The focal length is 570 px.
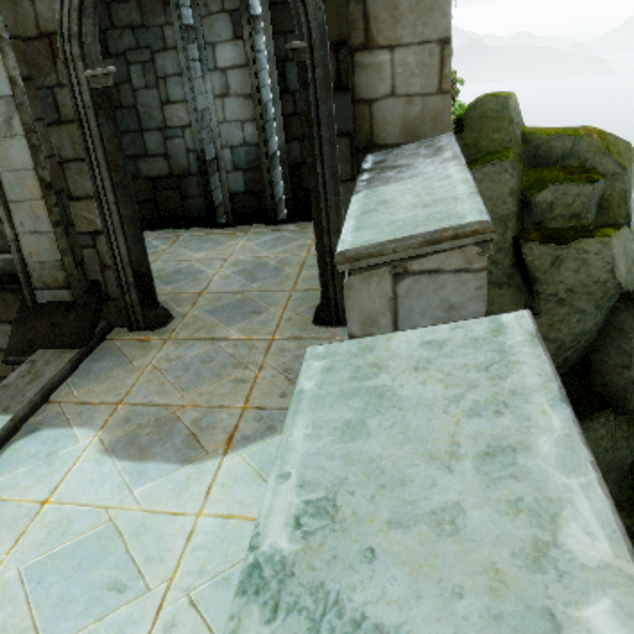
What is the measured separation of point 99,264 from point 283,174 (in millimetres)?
3513

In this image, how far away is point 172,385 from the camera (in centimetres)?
481

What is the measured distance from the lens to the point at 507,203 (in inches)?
277

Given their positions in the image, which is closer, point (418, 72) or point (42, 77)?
point (418, 72)

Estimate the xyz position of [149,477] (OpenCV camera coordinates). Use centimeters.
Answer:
(-113, 105, 384)

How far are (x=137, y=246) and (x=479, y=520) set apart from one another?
495 cm

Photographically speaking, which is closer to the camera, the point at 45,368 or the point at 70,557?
the point at 70,557

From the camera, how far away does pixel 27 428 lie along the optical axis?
4.44 metres

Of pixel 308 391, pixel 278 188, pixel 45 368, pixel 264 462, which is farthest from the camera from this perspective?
pixel 278 188

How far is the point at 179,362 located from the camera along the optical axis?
514 centimetres

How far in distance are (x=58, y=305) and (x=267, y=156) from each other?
3867mm

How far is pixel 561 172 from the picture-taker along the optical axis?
7055 mm

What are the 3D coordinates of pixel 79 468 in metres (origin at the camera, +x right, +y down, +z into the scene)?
(-1.67, 1.04, 3.98)

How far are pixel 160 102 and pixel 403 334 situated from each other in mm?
7405

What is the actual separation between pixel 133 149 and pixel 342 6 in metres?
5.10

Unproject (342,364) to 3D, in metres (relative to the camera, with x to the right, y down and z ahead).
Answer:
(0.07, 0.13, 1.69)

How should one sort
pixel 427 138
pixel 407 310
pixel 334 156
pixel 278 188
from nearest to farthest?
pixel 407 310, pixel 427 138, pixel 334 156, pixel 278 188

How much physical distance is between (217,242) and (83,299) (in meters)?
2.80

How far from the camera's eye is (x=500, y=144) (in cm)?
711

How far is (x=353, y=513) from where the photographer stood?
1.18 metres

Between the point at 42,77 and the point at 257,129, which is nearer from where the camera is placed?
the point at 42,77

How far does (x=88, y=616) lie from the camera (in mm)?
2966

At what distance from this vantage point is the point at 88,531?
11.4 feet
